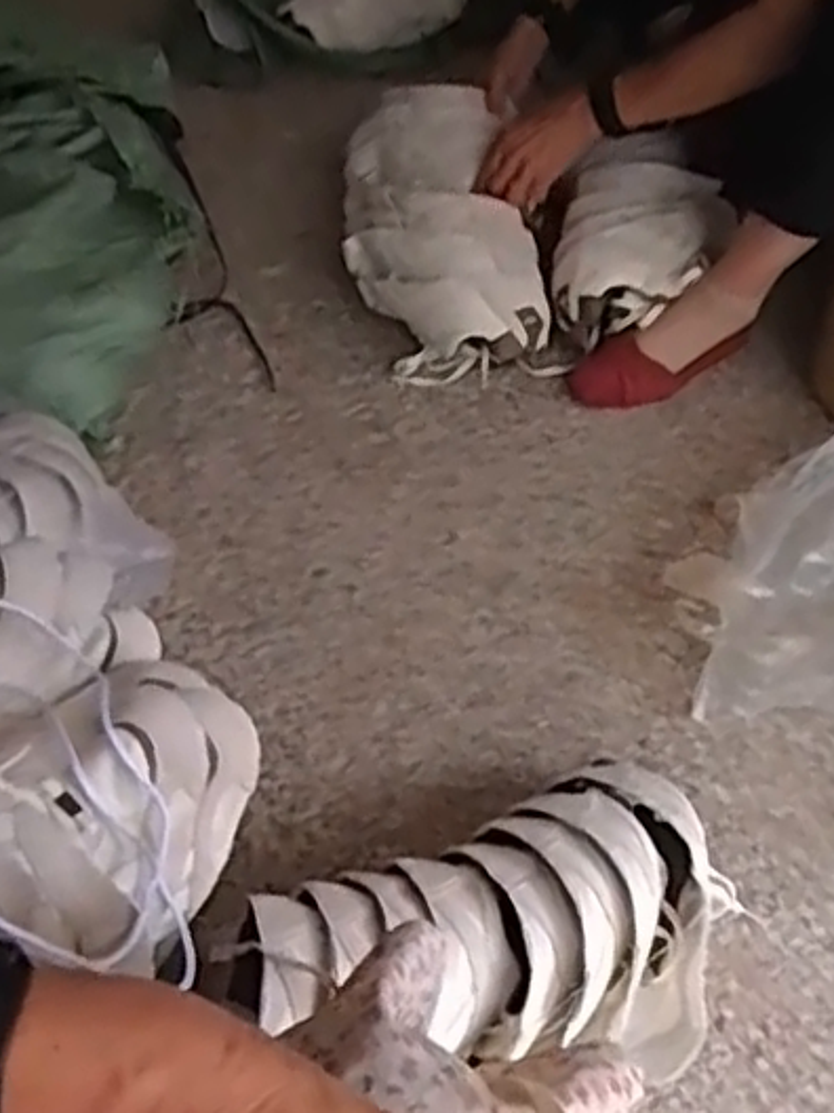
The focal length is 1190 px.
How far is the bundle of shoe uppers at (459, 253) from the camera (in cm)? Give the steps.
Edges: (394, 87), (484, 374)
Physical span ≈ 31.0 cm
Apparent span = √((484 - 394)² + (374 - 87)²) = 301 px
Depth = focal length × physical span / apparent span = 1190 × 31.0 / 301 = 122.6 cm
